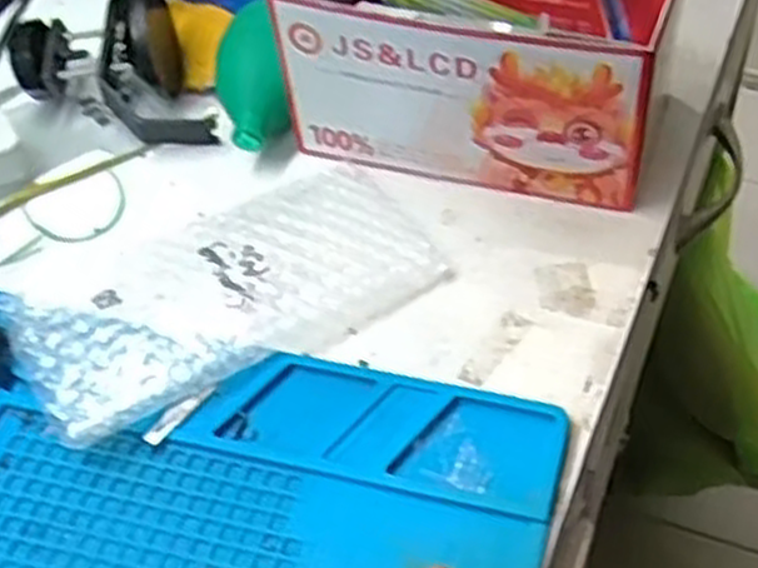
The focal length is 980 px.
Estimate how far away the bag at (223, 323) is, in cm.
42.4
